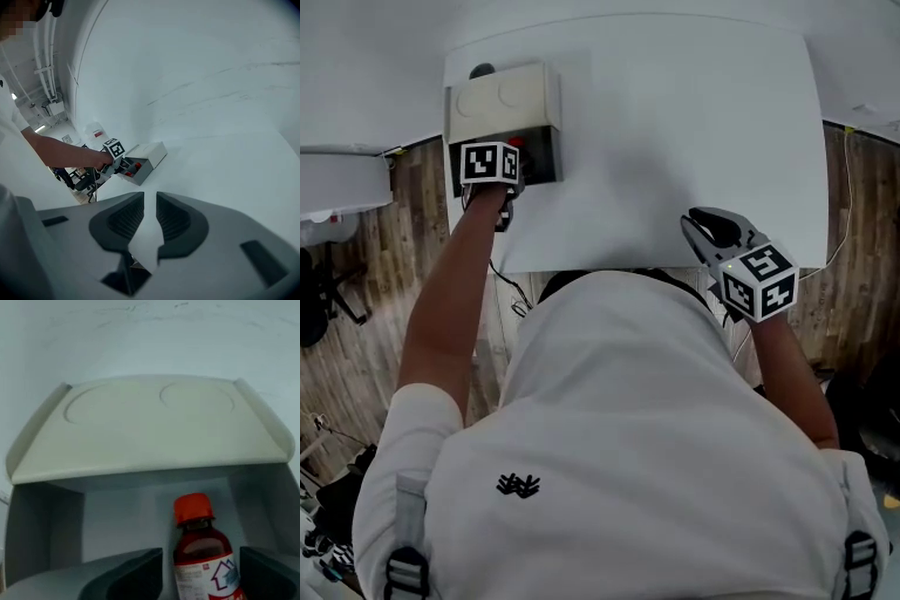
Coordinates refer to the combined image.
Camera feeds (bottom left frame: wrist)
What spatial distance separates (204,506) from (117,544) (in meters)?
0.079

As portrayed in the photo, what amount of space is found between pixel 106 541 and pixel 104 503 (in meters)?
0.033

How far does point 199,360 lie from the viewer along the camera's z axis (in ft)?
0.898

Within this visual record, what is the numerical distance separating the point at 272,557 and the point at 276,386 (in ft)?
1.405

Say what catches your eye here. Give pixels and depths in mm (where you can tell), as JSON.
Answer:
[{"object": "small dark-red bottle", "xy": [208, 584], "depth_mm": 52}, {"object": "grey box", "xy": [41, 524]}]

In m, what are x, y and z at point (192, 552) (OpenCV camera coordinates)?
(0.022, 0.061, 0.067)

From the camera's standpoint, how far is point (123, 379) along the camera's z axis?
154 mm

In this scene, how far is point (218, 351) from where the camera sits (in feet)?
0.839

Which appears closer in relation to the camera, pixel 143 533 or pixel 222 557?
pixel 222 557

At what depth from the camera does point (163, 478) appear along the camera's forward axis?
0.128m

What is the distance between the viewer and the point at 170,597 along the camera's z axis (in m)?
0.072

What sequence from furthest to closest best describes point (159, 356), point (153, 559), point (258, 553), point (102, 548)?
point (159, 356) → point (102, 548) → point (153, 559) → point (258, 553)

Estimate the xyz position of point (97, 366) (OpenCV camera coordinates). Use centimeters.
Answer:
(-11.2, -16.7, 28.5)

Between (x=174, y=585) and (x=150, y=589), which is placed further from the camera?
(x=174, y=585)

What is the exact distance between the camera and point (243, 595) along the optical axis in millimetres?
46

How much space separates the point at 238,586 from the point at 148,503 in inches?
3.88

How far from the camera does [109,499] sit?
0.130 m

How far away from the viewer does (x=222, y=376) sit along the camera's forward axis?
0.946 ft
